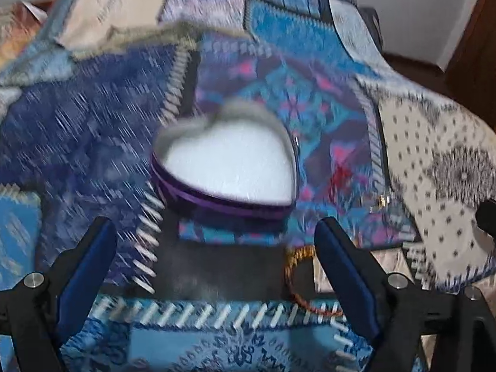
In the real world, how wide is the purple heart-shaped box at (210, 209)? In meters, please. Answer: about 0.09m
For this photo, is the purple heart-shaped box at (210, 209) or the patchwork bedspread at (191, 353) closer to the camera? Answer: the patchwork bedspread
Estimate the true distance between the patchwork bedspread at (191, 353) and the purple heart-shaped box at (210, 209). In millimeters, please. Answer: about 87mm
